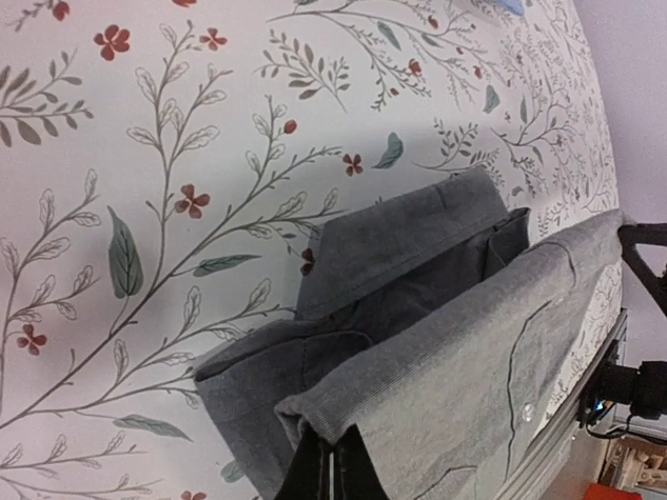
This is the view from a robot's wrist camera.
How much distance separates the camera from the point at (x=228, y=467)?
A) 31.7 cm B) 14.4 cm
B
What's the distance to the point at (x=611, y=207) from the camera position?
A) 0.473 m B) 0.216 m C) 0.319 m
A
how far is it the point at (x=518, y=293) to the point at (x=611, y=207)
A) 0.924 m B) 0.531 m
B
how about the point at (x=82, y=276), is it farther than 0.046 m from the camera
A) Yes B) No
A
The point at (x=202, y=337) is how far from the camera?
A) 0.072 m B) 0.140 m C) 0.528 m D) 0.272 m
B
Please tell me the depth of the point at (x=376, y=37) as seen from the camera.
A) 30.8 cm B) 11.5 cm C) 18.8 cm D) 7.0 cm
C
